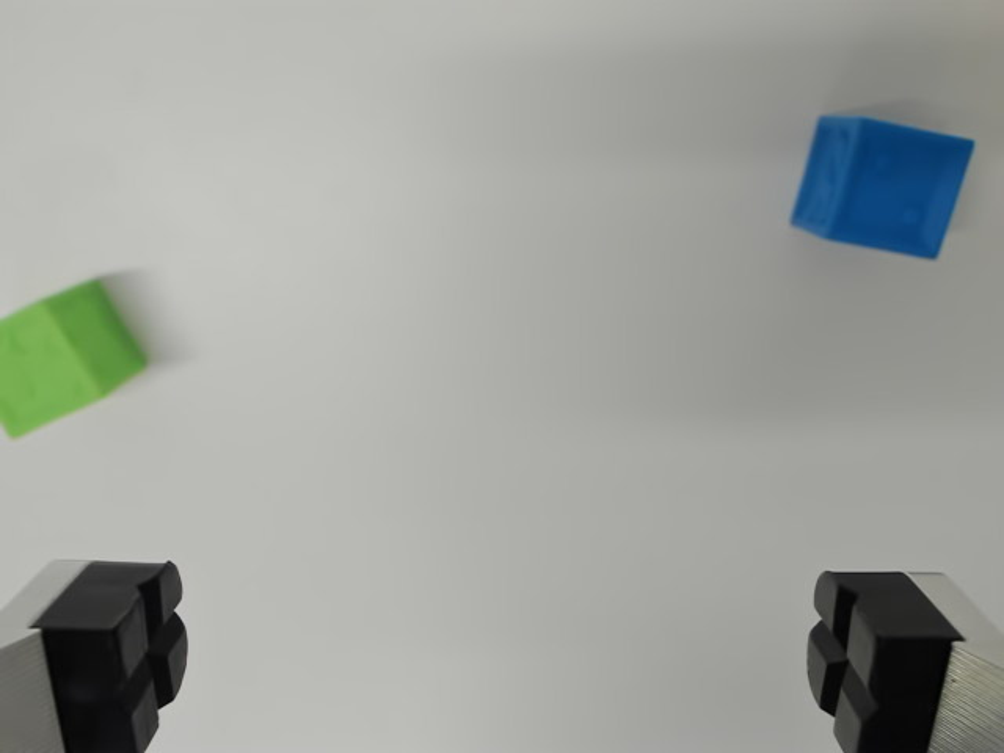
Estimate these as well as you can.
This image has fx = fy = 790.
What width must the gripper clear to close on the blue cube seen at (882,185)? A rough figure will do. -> approx. 7 centimetres
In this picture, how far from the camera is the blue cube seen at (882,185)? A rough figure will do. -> approx. 36 centimetres
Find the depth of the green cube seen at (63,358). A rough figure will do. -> approx. 39 centimetres
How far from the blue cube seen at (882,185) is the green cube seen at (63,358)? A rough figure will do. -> approx. 39 centimetres
